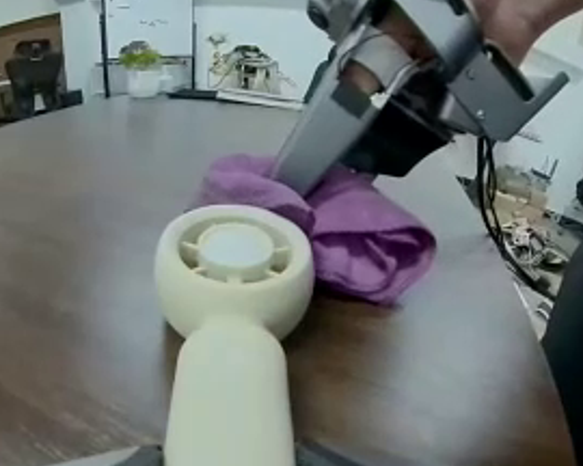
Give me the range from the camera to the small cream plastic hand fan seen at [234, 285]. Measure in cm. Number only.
11.2
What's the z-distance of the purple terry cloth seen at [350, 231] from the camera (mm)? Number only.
184
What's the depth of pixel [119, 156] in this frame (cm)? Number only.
36.2
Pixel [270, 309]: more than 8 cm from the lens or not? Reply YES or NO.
YES.
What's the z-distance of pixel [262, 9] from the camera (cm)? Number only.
292.9
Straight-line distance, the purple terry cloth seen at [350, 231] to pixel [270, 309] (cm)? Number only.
8.5
